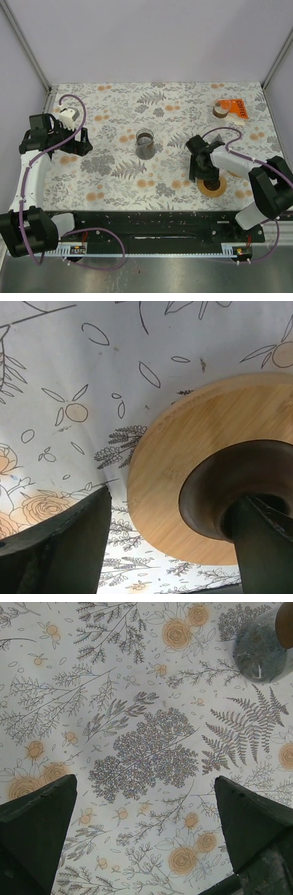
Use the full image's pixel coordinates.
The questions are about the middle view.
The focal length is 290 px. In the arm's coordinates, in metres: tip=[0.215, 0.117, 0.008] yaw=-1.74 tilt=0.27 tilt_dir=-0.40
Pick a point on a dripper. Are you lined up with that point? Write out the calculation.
Dripper: at (235, 475)
Where the gripper would land: (167, 494)
Error right in the image ≈ 0.031 m
Error up in the image ≈ 0.020 m
Image right, in the arm's axes = (cos(yaw), sin(yaw)) = (cos(-1.74), sin(-1.74)) = (-0.168, -0.986)
Image up, in the arm's axes = (-sin(yaw), cos(yaw)) = (0.986, -0.168)
Move = error right × image right + error up × image up = 0.031 × (-0.168, -0.986) + 0.020 × (0.986, -0.168) = (0.015, -0.034) m
Goal = tip + move = (0.215, 0.117) + (0.015, -0.034) = (0.230, 0.083) m
Length of the move = √(0.015² + (-0.034)²) = 0.037 m
Lined up (within 0.02 m)? 0.037 ≥ 0.02, so no
